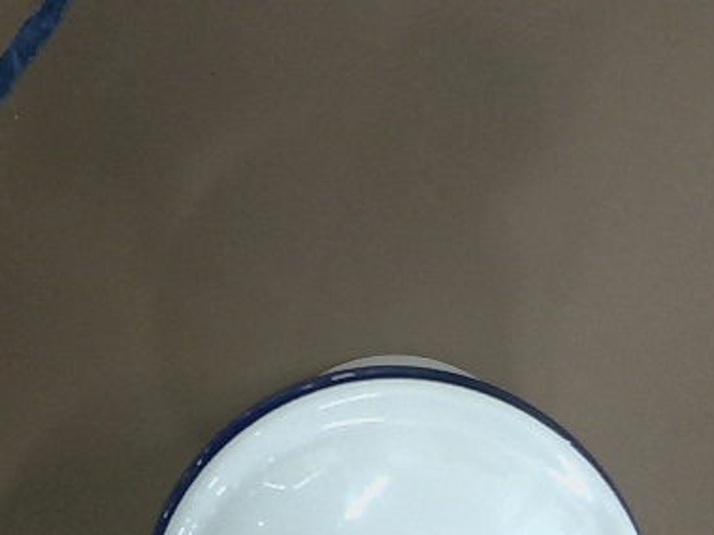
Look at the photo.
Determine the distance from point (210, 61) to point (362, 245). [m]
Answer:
0.078 m
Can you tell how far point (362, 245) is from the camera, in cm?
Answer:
28.2 cm
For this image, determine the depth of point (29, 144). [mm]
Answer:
286 mm
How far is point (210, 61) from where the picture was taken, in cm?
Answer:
28.4 cm
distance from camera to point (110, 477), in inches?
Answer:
11.2 in
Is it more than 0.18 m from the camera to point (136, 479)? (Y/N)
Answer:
Y
